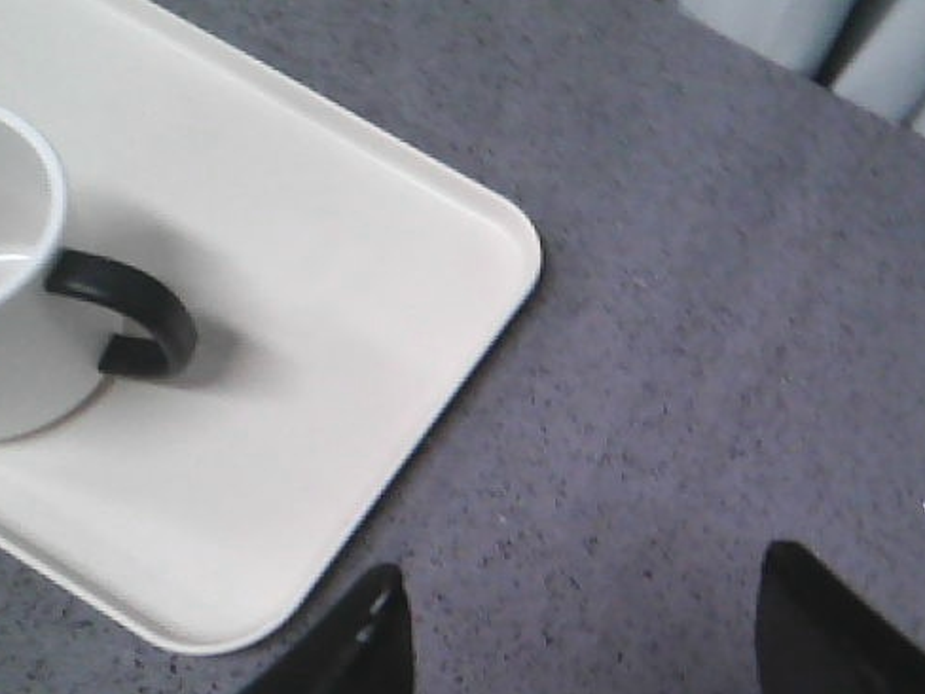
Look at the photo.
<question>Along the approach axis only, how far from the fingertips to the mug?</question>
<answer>18.4 cm</answer>
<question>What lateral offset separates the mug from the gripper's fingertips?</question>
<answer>17.3 cm left</answer>
